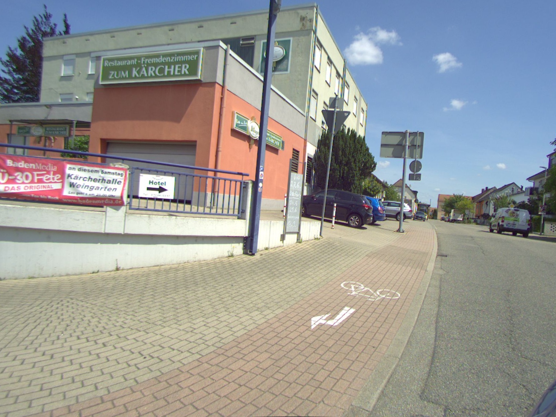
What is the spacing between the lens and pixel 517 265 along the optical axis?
8.81m

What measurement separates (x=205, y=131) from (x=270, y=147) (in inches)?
175

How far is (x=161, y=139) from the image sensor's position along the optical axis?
40.6ft

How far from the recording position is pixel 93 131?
532 inches

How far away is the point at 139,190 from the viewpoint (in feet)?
20.8

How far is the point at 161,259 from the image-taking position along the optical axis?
21.4 feet

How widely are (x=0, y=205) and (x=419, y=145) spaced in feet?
51.5

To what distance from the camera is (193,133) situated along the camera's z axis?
11.7 metres

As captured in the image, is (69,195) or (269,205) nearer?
(69,195)

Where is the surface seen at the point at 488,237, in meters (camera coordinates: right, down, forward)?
(10.32, 1.38, 16.48)

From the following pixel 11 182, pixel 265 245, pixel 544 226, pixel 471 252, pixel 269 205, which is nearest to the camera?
pixel 11 182

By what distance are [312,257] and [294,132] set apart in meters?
11.6

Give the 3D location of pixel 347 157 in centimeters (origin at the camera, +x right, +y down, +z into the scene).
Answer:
(403, -287, 1983)

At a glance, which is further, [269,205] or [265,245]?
[269,205]

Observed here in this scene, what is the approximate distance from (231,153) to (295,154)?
654cm

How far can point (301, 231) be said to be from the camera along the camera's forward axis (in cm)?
881

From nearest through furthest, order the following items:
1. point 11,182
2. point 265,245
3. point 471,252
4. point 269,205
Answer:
point 11,182, point 265,245, point 471,252, point 269,205

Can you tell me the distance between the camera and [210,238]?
23.0 ft

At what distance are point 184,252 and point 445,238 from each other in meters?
12.2

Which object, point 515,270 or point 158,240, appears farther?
point 515,270

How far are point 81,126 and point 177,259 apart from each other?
14.2 metres

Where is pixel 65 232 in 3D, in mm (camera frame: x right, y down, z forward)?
(-3609, 395, 6034)

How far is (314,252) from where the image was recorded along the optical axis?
7.87 meters
